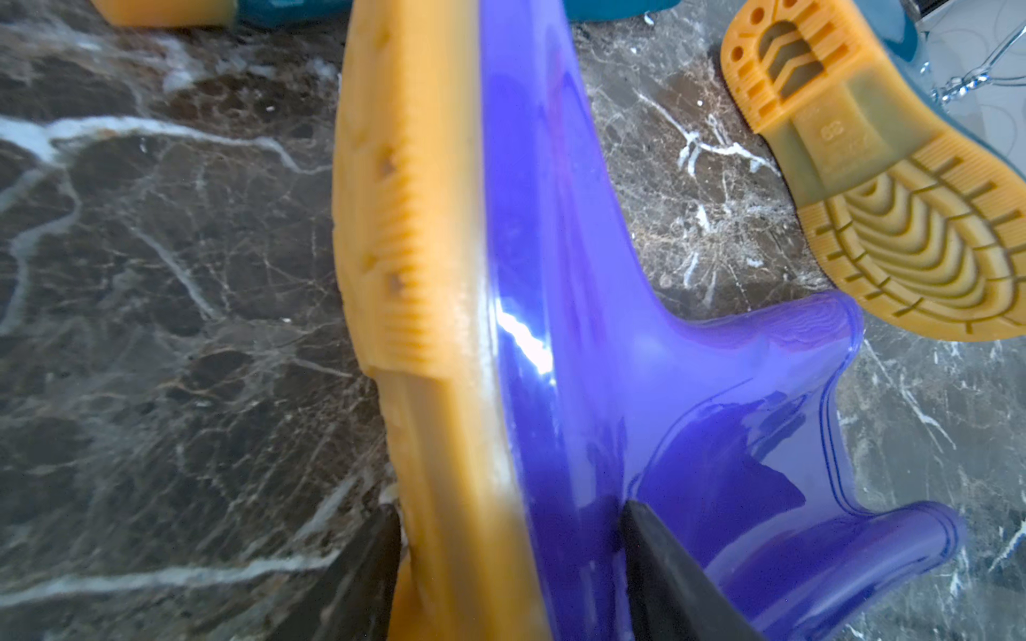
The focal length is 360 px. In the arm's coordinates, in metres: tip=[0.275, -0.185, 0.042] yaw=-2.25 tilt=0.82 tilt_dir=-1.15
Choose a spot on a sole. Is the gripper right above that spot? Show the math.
Sole: at (910, 203)
Spot straight below the gripper: (508, 522)
Offset right in the image ≈ 0.242 m
Offset up in the image ≈ 0.134 m
Image right, in the arm's axes = (cos(yaw), sin(yaw)) = (cos(-2.25), sin(-2.25)) = (-0.628, -0.778)
Image up, in the arm's axes = (-sin(yaw), cos(yaw)) = (0.778, -0.628)
Move = offset right × image right + offset up × image up = 0.242 × (-0.628, -0.778) + 0.134 × (0.778, -0.628) = (-0.048, -0.272) m
Target = tip + move = (0.275, -0.185) + (-0.048, -0.272) = (0.227, -0.457) m
Length of the move = √((-0.048)² + (-0.272)²) = 0.276 m
Lined up (within 0.02 m)? 0.276 ≥ 0.02, so no
